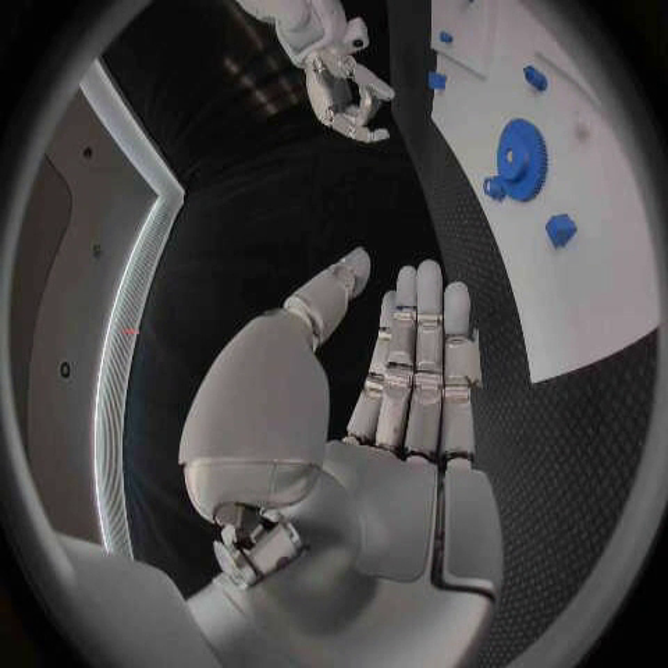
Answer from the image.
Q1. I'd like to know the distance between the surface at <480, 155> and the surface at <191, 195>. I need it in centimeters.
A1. 223.3

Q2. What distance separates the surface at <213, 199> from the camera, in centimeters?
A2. 119.6

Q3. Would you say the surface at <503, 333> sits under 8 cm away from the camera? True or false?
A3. False

